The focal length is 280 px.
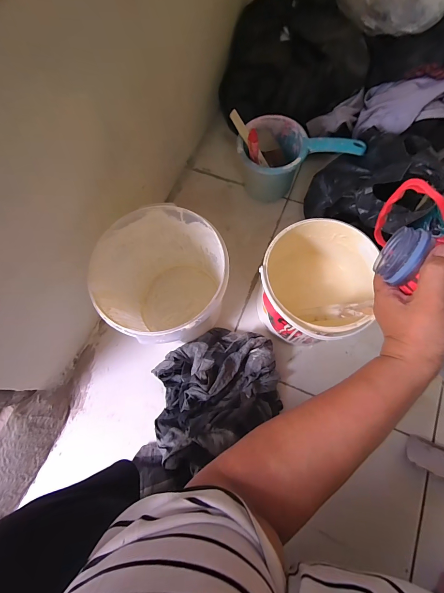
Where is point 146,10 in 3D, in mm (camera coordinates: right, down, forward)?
(-132, -497, 490)

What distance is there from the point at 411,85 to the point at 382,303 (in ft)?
1.723

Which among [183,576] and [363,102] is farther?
[363,102]

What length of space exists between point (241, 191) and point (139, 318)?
0.376 metres

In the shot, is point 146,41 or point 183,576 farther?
point 146,41

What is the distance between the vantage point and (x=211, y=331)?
0.548 metres

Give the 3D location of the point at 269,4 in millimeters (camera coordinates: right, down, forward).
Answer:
(100, -621, 598)

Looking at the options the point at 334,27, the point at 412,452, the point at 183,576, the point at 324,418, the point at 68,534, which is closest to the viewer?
the point at 183,576

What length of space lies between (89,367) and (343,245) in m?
0.525

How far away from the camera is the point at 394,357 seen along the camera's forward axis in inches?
10.19

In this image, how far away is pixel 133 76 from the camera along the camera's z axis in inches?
20.03

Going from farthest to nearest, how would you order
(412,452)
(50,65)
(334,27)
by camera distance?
(334,27) > (412,452) > (50,65)

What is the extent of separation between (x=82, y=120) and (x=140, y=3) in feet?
0.781

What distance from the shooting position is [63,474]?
50.3 centimetres

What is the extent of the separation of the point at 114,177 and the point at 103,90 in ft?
0.436

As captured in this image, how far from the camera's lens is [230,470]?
9.46 inches

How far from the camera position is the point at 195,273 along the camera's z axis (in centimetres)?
60.3

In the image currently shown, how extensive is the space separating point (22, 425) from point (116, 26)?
2.232 feet

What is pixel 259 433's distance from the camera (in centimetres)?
26.3

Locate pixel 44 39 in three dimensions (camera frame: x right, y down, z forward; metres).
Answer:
(-0.239, -0.347, 0.379)

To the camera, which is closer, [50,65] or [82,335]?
[50,65]

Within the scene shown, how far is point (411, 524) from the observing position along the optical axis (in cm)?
45.2

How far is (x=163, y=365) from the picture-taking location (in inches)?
19.89
